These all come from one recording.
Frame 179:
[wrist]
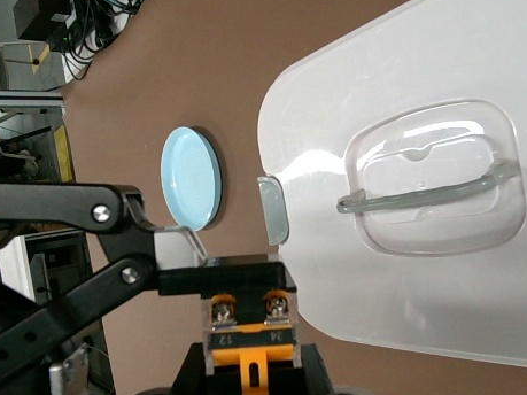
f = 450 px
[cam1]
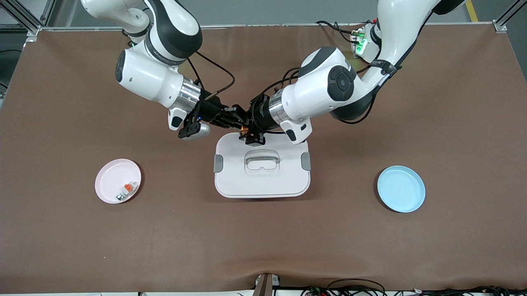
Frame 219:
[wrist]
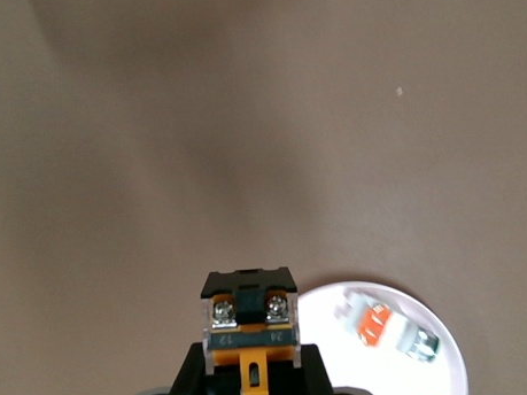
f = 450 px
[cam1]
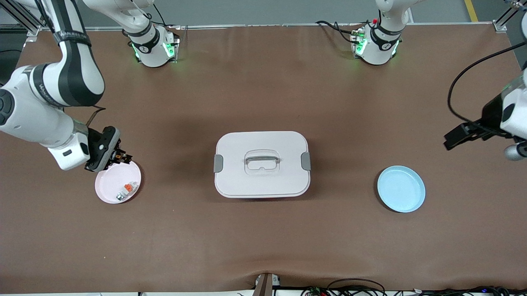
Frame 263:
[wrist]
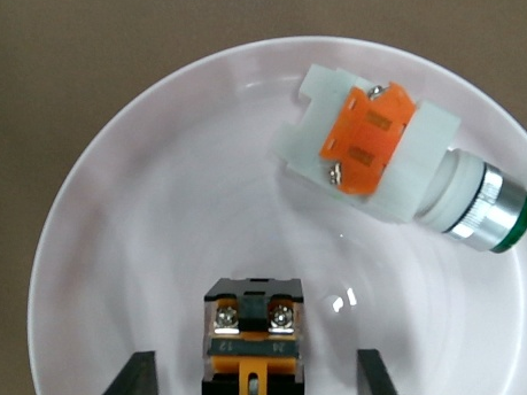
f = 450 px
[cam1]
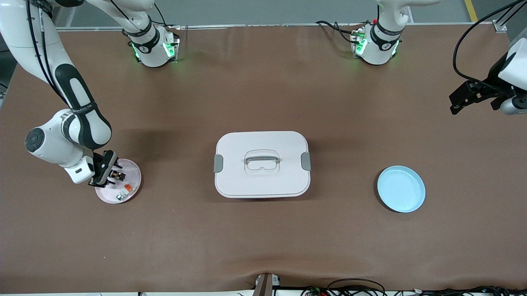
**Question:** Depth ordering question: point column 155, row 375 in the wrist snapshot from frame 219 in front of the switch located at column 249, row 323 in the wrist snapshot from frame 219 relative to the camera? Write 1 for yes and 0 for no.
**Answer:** 0

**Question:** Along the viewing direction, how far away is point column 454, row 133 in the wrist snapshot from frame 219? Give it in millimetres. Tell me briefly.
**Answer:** Maybe 378 mm.

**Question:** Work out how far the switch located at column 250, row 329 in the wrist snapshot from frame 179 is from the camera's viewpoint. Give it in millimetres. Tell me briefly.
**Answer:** 127 mm or so.

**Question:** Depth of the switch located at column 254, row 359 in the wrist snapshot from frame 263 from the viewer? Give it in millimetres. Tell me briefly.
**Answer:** Close to 128 mm.

